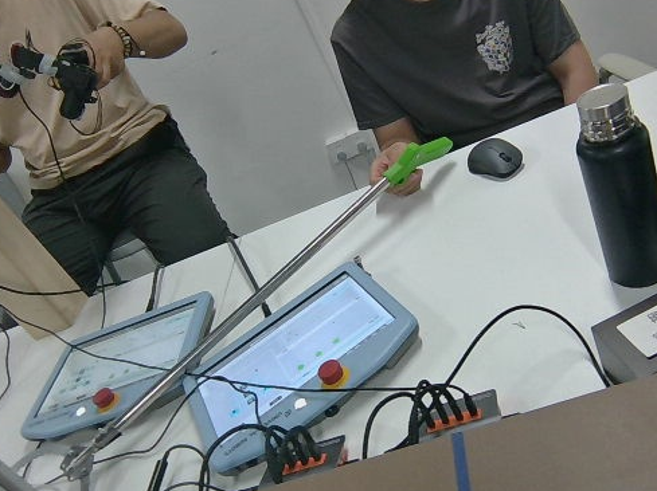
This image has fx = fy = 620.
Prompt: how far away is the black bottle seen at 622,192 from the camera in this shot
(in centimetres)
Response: about 61.9 centimetres

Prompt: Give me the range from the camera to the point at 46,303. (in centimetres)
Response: about 125.0 centimetres

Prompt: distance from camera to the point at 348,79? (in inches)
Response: about 53.2 inches

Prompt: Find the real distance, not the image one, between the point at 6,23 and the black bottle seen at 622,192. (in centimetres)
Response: about 133.3 centimetres

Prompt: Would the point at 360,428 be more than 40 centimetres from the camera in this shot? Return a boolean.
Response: true

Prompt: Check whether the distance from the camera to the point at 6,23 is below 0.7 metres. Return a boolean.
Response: false

